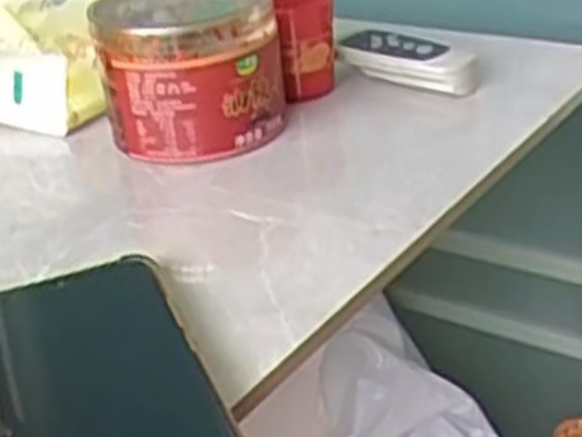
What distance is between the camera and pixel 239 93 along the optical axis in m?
0.53

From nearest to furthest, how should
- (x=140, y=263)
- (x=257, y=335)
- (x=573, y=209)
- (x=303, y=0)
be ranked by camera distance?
1. (x=257, y=335)
2. (x=140, y=263)
3. (x=303, y=0)
4. (x=573, y=209)

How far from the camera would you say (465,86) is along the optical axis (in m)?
0.57

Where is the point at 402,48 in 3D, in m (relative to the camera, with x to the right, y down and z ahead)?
(0.068, -0.102, 0.599)

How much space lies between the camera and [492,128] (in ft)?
1.81

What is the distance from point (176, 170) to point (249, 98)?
0.06 metres

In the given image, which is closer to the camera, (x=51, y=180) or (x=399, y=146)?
(x=399, y=146)

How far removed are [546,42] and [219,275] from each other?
1.108 ft

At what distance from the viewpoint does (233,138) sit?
1.752 ft

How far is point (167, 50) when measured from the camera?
51.4cm

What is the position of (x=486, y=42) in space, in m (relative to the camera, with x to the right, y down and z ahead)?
(0.139, -0.124, 0.701)

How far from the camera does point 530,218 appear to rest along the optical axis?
0.75 metres

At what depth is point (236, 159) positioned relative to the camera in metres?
0.53

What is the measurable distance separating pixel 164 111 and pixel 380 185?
0.12m

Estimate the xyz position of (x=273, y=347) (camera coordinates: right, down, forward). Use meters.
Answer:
(-0.006, 0.048, 0.375)

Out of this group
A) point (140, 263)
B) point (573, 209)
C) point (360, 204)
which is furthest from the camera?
point (573, 209)

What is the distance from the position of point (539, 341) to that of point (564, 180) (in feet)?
0.51

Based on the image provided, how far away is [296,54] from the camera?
592 mm

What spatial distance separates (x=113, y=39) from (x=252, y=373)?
0.760ft

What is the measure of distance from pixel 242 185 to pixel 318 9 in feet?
0.46

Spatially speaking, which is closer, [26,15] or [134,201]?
[134,201]

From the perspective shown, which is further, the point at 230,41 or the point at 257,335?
the point at 230,41

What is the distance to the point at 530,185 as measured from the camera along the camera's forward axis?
70.5 cm
